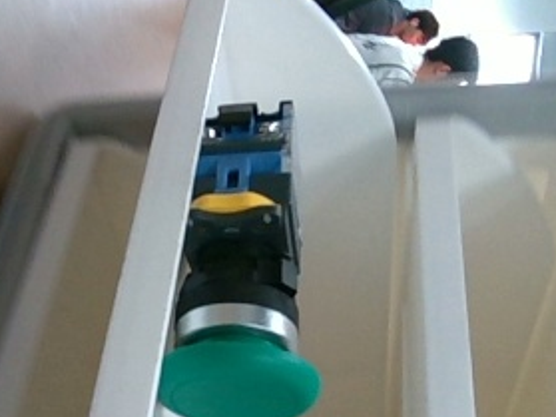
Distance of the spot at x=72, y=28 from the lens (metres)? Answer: 0.343 m
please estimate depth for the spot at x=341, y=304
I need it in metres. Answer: 0.289 m
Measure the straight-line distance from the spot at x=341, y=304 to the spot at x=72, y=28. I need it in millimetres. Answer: 172 mm
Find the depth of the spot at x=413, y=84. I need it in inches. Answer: 11.8 in
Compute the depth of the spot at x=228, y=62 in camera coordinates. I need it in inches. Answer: 9.9 in
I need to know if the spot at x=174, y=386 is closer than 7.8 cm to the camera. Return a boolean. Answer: false
